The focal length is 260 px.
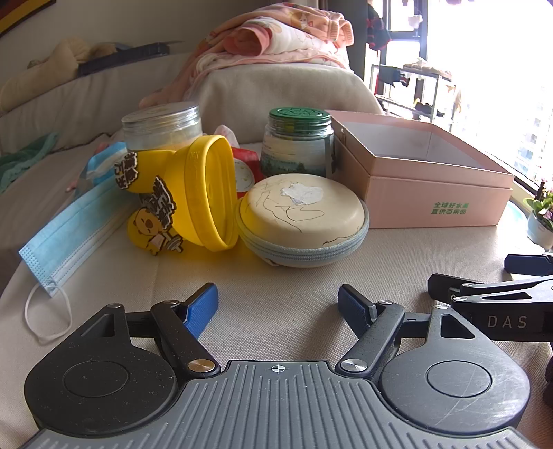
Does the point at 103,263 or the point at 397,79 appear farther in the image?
the point at 397,79

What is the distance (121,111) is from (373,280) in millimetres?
989

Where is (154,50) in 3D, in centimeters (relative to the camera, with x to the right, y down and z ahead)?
(-44.1, -64.0, 69.0)

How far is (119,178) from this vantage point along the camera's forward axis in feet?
0.582

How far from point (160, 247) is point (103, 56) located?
38.36 inches

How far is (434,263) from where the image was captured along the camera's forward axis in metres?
0.188

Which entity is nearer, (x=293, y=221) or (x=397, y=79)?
(x=293, y=221)

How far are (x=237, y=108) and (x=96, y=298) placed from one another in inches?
12.15

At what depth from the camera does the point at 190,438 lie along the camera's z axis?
3.6 cm

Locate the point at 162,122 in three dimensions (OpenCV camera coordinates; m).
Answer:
(-0.092, -0.086, 0.181)

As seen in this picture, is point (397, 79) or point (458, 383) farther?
point (397, 79)

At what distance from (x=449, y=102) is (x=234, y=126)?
217.5 centimetres

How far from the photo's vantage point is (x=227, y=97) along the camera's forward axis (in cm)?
33.7

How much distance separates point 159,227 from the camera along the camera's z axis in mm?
181

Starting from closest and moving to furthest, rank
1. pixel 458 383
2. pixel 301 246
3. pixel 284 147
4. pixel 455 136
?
pixel 458 383
pixel 301 246
pixel 284 147
pixel 455 136

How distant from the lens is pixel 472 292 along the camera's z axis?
0.111 meters

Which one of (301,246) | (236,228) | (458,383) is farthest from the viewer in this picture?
(236,228)

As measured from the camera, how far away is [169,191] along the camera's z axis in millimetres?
144

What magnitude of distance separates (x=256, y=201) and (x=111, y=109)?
0.921 meters

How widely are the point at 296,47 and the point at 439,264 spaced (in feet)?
1.262

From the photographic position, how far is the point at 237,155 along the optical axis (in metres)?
0.284

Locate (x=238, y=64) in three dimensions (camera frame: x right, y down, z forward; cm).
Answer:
(-6.0, -25.5, 34.1)

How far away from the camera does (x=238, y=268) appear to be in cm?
18.6
